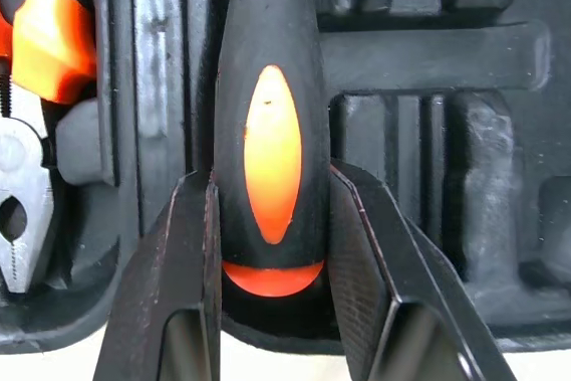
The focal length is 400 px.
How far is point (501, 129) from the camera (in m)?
0.10
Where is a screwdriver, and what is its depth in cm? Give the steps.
Position in the image: (271, 111)
Edge pixels: (216, 105), (326, 105)
Size in the image = 326 - 216 = 110 px
Real size ≈ 2.4 cm
Depth = focal length × real size / size in the image = 400 × 2.4 / 110 = 8.7 cm
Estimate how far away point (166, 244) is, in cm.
6.5
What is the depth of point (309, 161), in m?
0.08
